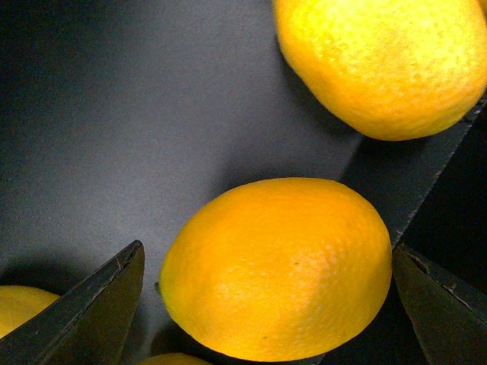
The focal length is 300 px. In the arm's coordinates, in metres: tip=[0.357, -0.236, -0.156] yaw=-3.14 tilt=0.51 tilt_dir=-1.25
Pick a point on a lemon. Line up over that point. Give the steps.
Lemon: at (278, 267)
Where the gripper would land: (267, 254)
Gap right in the image ~ 0.004 m
Gap up in the image ~ 0.000 m
Image right, in the arm's axes = (cos(yaw), sin(yaw)) = (cos(-3.14), sin(-3.14)) = (-1.000, -0.002)
Image up, in the arm's axes = (-sin(yaw), cos(yaw)) = (0.002, -1.000)
Move = gap right * image right + gap up * image up = 0.004 * (-1.000, -0.002) + 0.000 * (0.002, -1.000) = (-0.004, 0.000) m
Goal = tip + move = (0.357, -0.236) + (-0.004, 0.000) = (0.353, -0.236) m
Distance to move = sqrt((-0.004)**2 + 0.000**2) = 0.004 m
Lined up to begin with (within 0.02 m)? 0.004 < 0.02, so yes
